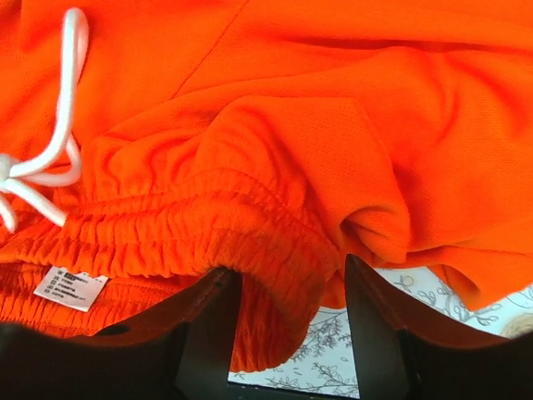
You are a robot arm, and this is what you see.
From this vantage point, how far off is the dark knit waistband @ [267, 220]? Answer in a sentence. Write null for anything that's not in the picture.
null
How far are the pincers' tips from the waistband @ [278, 259]? Tell me briefly. Write null for anything that's not in the picture.
Around 0.6 cm, I'd say.
